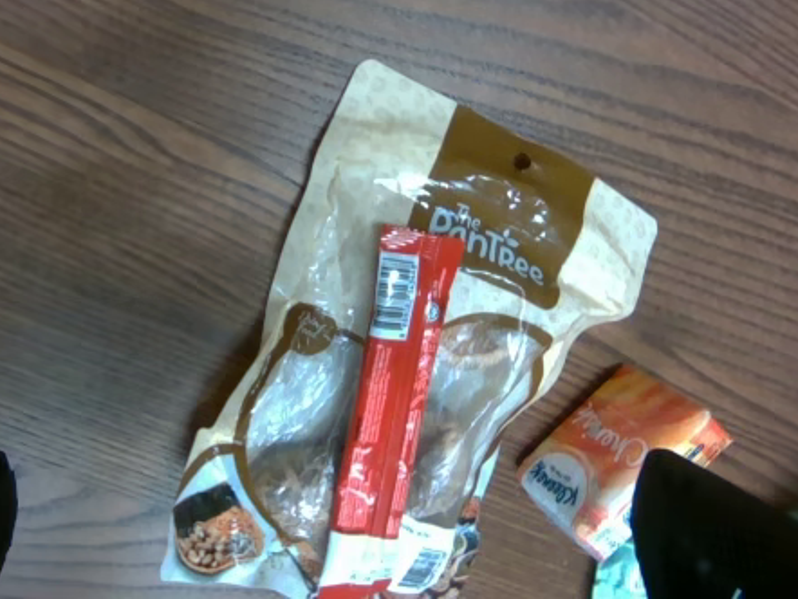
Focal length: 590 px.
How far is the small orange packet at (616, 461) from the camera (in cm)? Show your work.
Actual size ~ 7.5 cm
Endpoints: (553, 521), (684, 397)
Size in the image = sqrt((684 - 553)**2 + (521 - 397)**2) = 180 px
Depth = focal length * actual size / size in the image = 590 * 7.5 / 180 = 24.6 cm
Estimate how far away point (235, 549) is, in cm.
24.4
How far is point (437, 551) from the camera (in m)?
0.253
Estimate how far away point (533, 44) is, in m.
0.243
